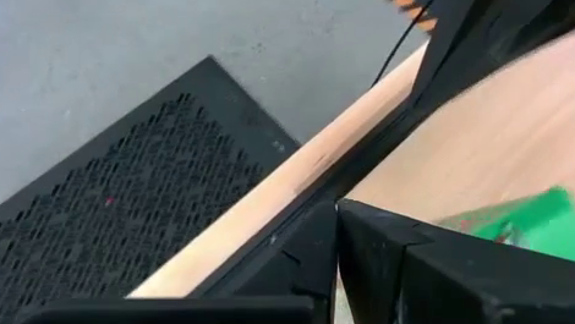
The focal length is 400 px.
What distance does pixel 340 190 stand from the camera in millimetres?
266

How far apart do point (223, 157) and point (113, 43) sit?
87.2 cm

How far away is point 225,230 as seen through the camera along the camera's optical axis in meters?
0.28

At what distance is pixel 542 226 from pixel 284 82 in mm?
1012

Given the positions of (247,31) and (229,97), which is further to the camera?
(247,31)

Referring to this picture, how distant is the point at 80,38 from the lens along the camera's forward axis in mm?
1220

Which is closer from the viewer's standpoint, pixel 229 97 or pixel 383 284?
pixel 383 284

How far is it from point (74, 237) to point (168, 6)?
3.194 ft

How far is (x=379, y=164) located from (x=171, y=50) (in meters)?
1.11

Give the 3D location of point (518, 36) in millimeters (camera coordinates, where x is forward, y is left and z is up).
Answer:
(158, -95, 52)

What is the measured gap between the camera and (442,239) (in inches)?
2.76

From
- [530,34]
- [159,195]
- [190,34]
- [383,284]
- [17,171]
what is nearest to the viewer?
[383,284]

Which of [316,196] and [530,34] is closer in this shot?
[530,34]

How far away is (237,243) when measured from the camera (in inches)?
10.79

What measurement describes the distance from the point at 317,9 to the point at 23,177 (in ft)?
3.30

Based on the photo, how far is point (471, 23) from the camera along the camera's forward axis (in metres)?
0.16

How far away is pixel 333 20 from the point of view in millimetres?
1290

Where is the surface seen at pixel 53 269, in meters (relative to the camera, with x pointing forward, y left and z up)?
(0.505, 0.294, -0.135)

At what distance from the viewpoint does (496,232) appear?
0.814 feet

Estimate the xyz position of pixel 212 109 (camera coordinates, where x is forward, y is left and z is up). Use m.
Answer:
(0.586, 0.111, 0.078)

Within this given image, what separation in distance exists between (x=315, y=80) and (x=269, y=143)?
0.69 meters

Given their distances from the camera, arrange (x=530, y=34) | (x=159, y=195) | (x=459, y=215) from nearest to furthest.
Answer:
(x=530, y=34)
(x=459, y=215)
(x=159, y=195)

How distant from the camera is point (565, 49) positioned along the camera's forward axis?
299 mm
